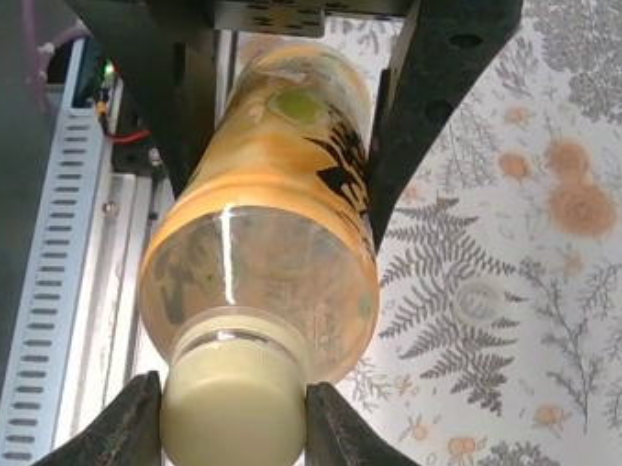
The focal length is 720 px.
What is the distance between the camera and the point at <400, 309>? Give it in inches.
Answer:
19.3 inches
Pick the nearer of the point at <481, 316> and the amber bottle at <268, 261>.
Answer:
the amber bottle at <268, 261>
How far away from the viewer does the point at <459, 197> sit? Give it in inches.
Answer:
20.9 inches
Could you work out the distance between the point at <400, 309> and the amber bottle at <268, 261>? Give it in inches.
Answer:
13.2 inches
